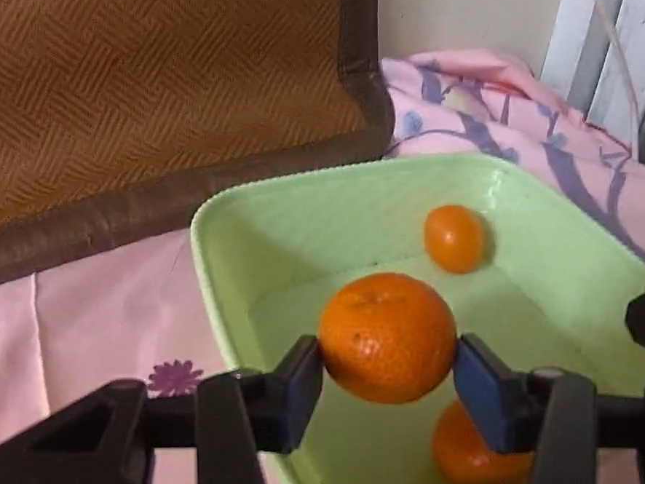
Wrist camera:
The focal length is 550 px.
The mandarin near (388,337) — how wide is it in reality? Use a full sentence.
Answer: The width of the mandarin near (388,337) is 3.6 centimetres.
